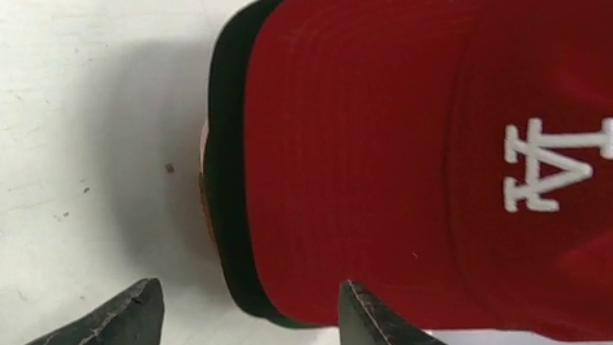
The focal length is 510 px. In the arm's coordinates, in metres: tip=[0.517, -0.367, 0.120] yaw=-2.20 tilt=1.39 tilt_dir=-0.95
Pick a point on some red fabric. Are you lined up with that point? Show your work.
Red fabric: pixel (391, 73)
Where the gripper would land if it went straight down: (45, 316)
Error right in the picture ≈ 0.037 m
Error up in the picture ≈ 0.085 m
Picture right, in the arm's axes = (cos(yaw), sin(yaw)) = (cos(-2.20), sin(-2.20)) = (-0.589, -0.808)
Picture up, in the arm's axes = (-sin(yaw), cos(yaw)) = (0.808, -0.589)
Move = error right × picture right + error up × picture up = 0.037 × (-0.589, -0.808) + 0.085 × (0.808, -0.589) = (0.047, -0.080) m
New position = tip + move = (0.517, -0.367) + (0.047, -0.080) = (0.564, -0.447) m
Distance to move = √(0.047² + (-0.080)²) = 0.093 m
Lined up (within 0.02 m)? 0.093 ≥ 0.02, so no
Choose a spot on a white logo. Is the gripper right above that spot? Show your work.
White logo: pixel (539, 143)
Where the gripper would land if it went straight down: (45, 316)
Error right in the picture ≈ 0.056 m
Error up in the picture ≈ 0.053 m
Picture right, in the arm's axes = (cos(yaw), sin(yaw)) = (cos(-2.20), sin(-2.20)) = (-0.589, -0.808)
Picture up, in the arm's axes = (-sin(yaw), cos(yaw)) = (0.808, -0.589)
Move = error right × picture right + error up × picture up = 0.056 × (-0.589, -0.808) + 0.053 × (0.808, -0.589) = (0.010, -0.076) m
New position = tip + move = (0.517, -0.367) + (0.010, -0.076) = (0.527, -0.443) m
Distance to move = √(0.010² + (-0.076)²) = 0.077 m
Lined up (within 0.02 m)? 0.077 ≥ 0.02, so no
